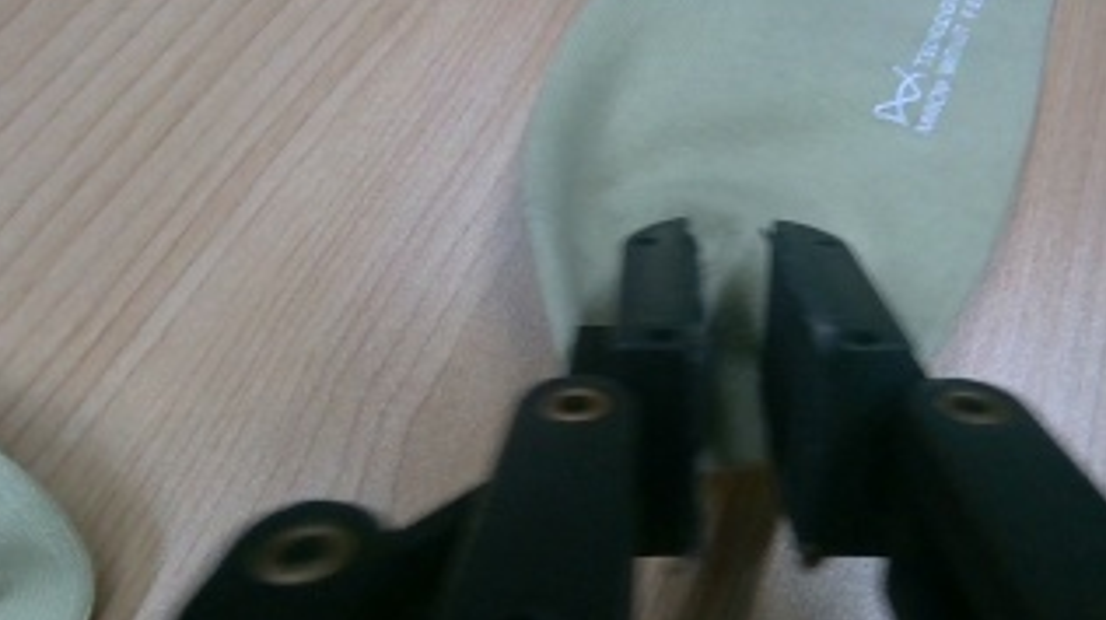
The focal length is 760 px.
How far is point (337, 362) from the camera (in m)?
0.11
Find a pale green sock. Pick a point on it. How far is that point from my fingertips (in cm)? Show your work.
Where the fingertips would meet: at (723, 313), depth ~ 11.4 cm
Pale green sock: at (796, 78), depth ~ 12.3 cm
Ahead = object depth - fingertip depth = 12.3 - 11.4 = 0.9 cm
Right of the fingertips ~ 1.3 cm
Down from the fingertips ~ -3.7 cm
Total distance = sqrt(ahead**2 + right**2 + down**2) = sqrt(0.9**2 + 1.3**2 + (-3.7)**2) = 4.0 cm
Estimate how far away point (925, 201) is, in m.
0.11
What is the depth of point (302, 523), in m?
0.06
